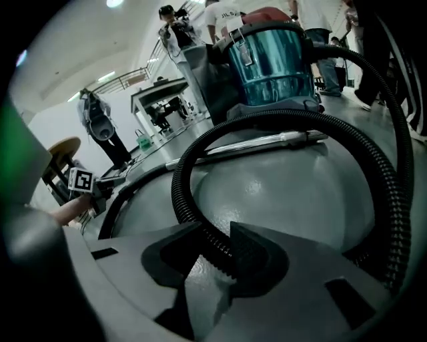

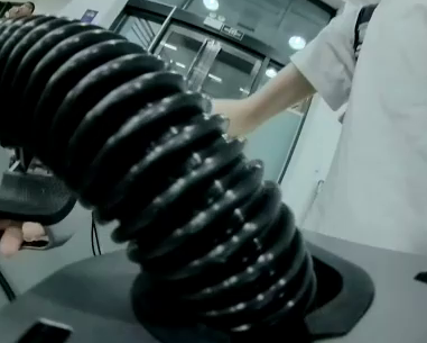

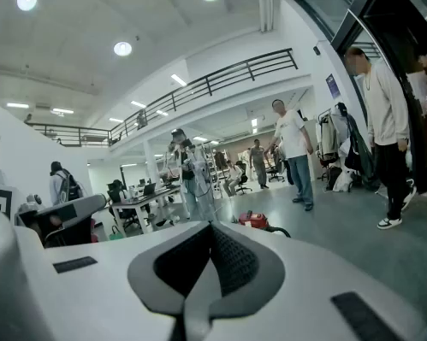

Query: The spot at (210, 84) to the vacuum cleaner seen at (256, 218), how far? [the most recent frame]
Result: ~381.3 centimeters
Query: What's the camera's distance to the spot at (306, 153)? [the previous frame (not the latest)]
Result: It's roughly 224.4 centimeters from the lens.
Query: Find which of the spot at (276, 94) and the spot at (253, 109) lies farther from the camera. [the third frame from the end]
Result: That would be the spot at (253, 109).
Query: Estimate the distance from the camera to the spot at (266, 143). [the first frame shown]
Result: About 23.5 centimeters.
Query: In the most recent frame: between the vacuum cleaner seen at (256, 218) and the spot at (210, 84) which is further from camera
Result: That would be the spot at (210, 84).
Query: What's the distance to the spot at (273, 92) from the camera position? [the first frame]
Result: The camera is 23.4 centimeters from the spot at (273, 92).
